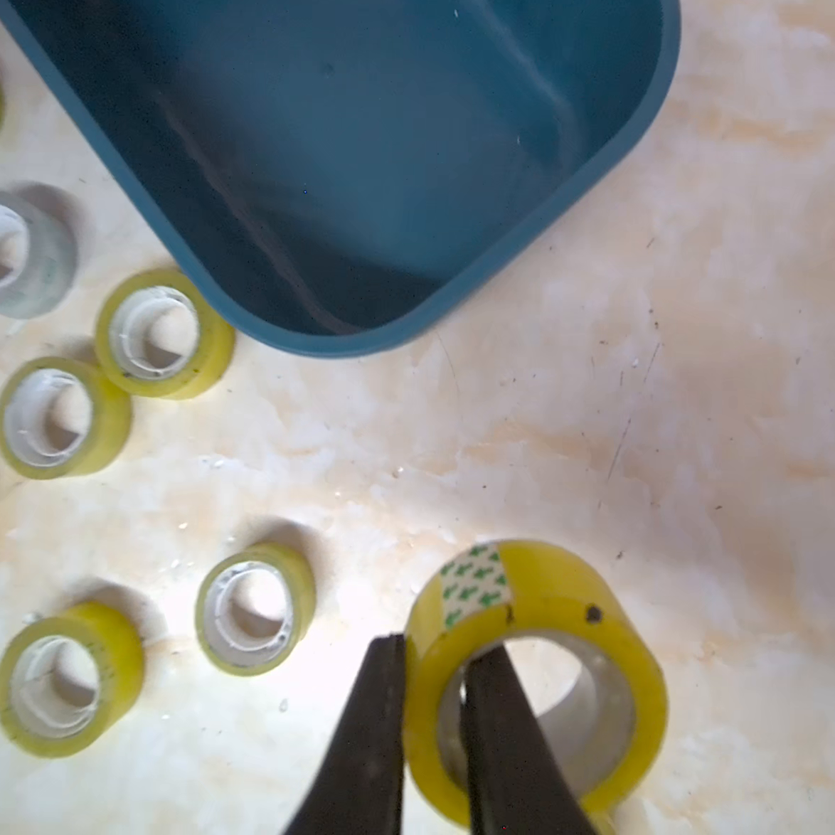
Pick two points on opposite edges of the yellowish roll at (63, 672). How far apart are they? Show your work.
Actual span ≈ 4.8 cm
Edge pixels: (24, 629), (110, 725)
Span in pixels = √((110 − 24)² + (725 − 629)²) = 129 px
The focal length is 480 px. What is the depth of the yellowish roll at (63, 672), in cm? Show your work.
Depth = focal length × actual span ÷ span in pixels = 480 × 4.8 ÷ 129 = 17.9 cm
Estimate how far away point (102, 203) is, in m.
0.215
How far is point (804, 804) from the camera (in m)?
0.184
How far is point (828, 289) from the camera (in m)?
0.200
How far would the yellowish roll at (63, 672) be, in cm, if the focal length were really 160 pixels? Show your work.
Depth = focal length × actual span ÷ span in pixels = 160 × 4.8 ÷ 129 = 6.0 cm
